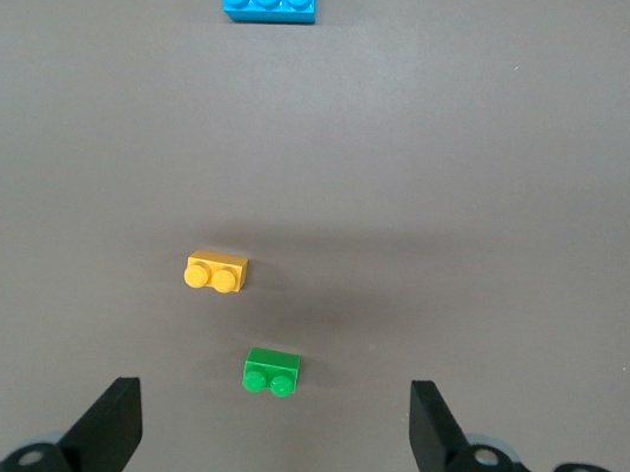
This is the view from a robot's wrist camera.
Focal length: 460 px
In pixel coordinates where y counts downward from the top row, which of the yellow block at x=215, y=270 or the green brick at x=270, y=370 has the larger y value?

the green brick

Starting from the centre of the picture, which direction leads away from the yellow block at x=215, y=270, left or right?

right

